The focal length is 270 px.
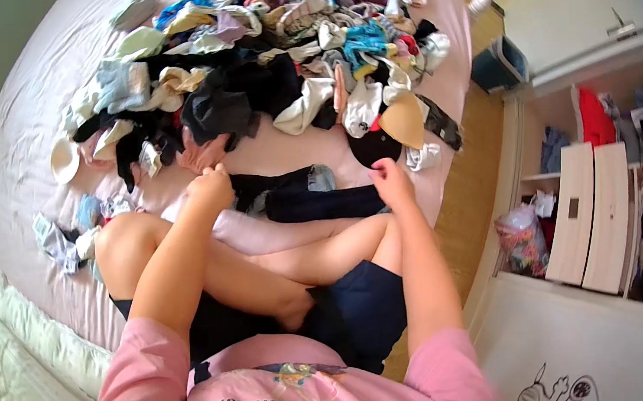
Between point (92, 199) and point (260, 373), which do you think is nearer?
point (260, 373)

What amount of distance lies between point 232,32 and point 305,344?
22.46 inches

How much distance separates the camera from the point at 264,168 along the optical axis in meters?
0.533

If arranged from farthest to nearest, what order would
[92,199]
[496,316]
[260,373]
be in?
[496,316] → [92,199] → [260,373]

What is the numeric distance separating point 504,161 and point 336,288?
111.8 centimetres

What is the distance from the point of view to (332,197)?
564 mm

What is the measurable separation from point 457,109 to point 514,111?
757mm

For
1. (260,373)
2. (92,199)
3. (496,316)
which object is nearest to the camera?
(260,373)

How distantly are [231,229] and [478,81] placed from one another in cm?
133.3

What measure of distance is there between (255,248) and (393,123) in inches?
15.30

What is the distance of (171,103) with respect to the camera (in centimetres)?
43.1

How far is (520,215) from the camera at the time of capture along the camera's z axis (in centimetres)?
87.0

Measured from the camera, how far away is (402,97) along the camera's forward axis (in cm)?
52.5

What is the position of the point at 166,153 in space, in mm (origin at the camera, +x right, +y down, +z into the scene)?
(-320, -102, 478)

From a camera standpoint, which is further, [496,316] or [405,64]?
[496,316]

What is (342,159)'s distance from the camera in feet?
1.841

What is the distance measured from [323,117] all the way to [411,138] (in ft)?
0.657

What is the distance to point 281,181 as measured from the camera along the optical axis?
527 millimetres

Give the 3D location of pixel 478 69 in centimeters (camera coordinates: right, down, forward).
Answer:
(79.0, -65.9, 104.1)

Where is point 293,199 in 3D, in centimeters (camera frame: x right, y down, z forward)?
(-5.4, -0.2, 52.2)

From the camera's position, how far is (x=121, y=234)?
0.305 m

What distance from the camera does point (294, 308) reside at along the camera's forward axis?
1.506ft

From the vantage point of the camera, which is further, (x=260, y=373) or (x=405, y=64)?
(x=405, y=64)
